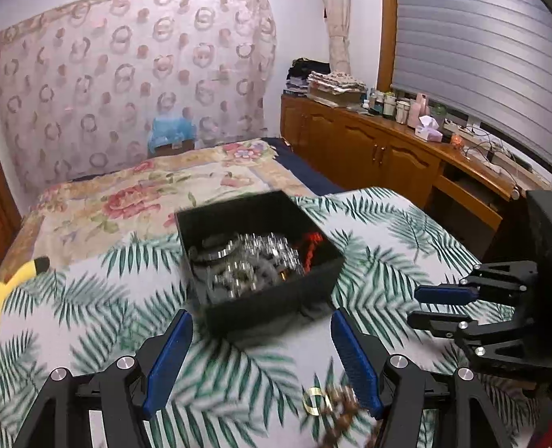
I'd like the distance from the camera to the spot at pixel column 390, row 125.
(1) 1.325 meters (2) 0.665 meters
(1) 1.325 meters
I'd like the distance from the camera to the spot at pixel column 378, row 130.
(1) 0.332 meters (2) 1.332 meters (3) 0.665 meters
(2) 1.332 meters
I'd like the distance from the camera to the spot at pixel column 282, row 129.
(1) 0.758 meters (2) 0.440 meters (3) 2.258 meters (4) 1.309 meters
(3) 2.258 meters
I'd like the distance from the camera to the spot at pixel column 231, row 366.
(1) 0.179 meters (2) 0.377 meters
(1) 0.179 meters
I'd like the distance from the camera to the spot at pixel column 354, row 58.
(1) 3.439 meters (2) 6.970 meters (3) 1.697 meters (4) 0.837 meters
(3) 1.697 meters
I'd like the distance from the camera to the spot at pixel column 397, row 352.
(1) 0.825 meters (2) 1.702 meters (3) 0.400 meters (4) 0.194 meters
(4) 0.194 meters
